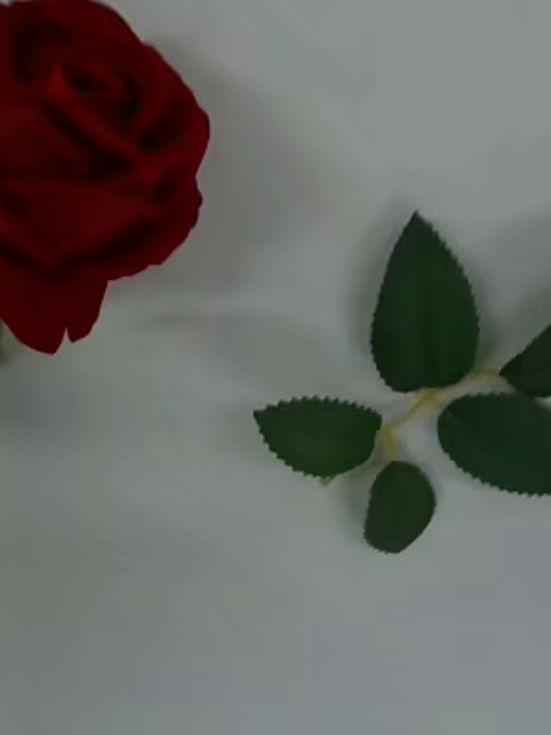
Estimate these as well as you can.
what depth is pixel [409, 703] at
In cm, please.

about 32.0 cm

As seen in the photo, which lies farther from the camera: pixel [198, 463] or pixel [546, 194]?

pixel [198, 463]

What's the depth of pixel [102, 473] in this frame? In cm, please.

about 29.7 cm

What's the range from the camera to pixel [515, 463]? In cm, please.

about 25.7 cm

Could you estimate how far pixel [231, 647] is from the camera? In cm, please.

about 32.4 cm

depth from camera for pixel [152, 367]
In cm, please.

about 27.3 cm

